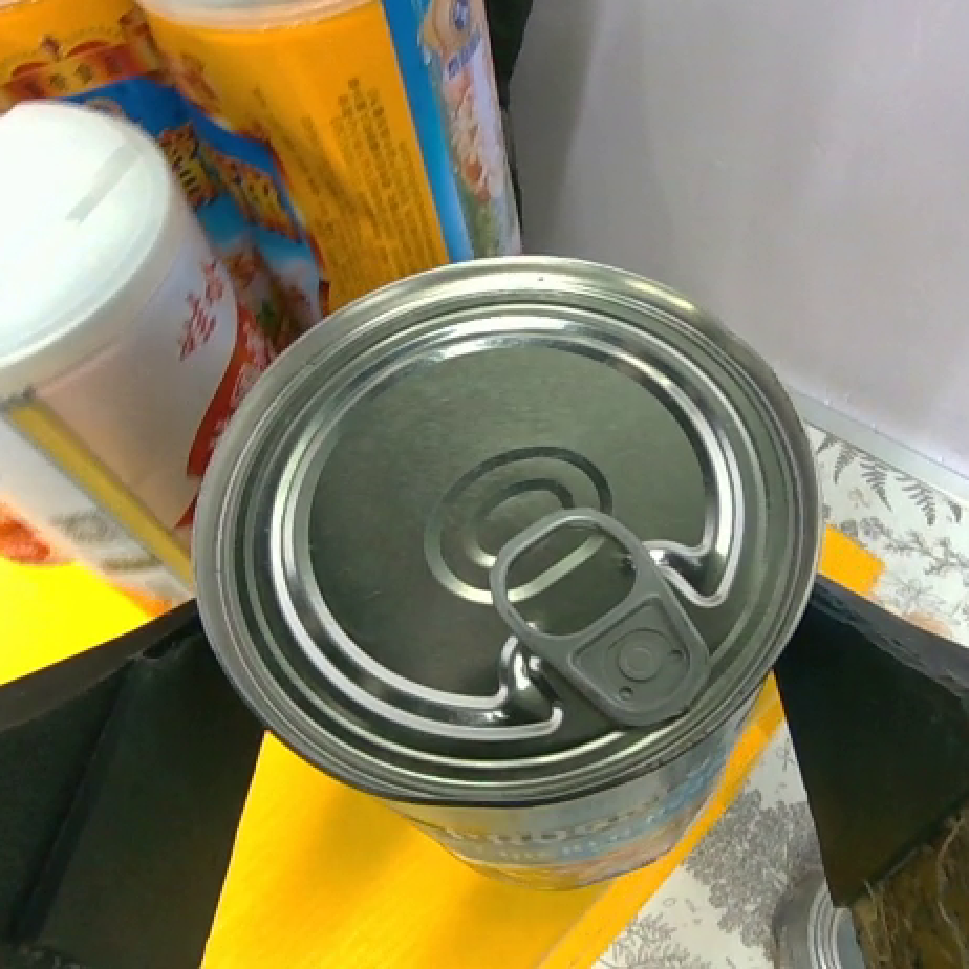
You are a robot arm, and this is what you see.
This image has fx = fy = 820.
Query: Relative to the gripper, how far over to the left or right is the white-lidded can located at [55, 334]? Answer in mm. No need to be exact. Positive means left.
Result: 74
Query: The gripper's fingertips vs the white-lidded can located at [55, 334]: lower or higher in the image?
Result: lower
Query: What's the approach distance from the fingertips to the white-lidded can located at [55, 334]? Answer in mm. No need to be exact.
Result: 17
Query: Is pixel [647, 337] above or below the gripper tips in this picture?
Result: above
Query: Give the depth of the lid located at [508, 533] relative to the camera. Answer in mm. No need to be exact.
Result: 109
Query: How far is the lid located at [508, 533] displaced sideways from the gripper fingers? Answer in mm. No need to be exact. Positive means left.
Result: 2
